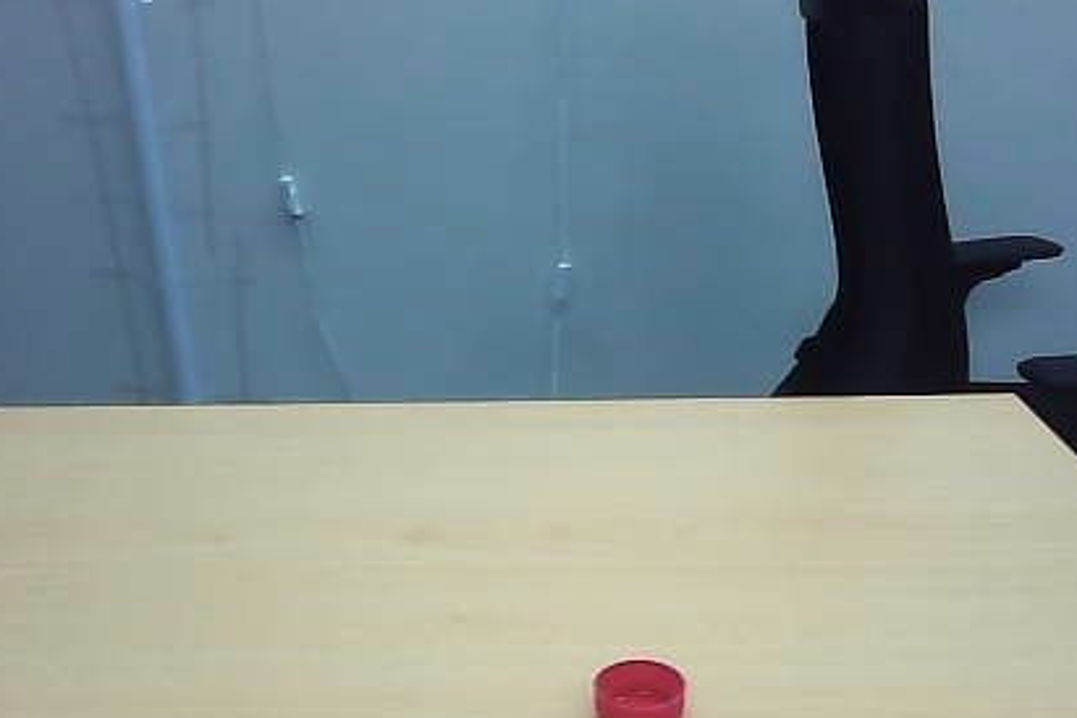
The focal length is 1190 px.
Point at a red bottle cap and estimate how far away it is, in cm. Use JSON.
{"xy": [640, 698], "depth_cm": 42.3}
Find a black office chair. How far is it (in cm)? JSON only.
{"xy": [913, 182], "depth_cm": 122.5}
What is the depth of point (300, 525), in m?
0.573
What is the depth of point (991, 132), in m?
1.810
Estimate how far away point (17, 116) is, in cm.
179.4
